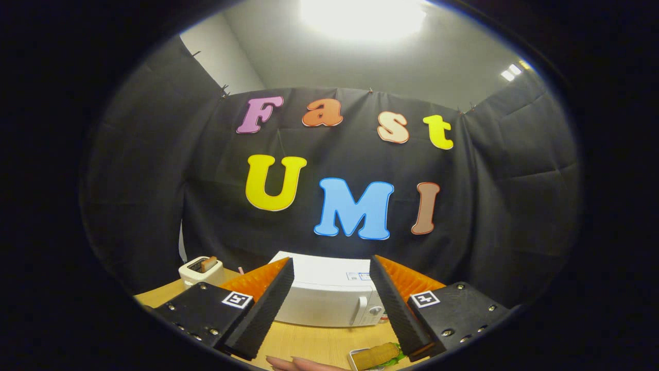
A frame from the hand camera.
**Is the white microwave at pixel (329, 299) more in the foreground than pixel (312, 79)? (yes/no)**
yes

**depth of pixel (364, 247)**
28.3 inches

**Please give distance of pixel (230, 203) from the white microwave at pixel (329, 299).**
27.1 inches

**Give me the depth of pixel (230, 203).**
29.4 inches

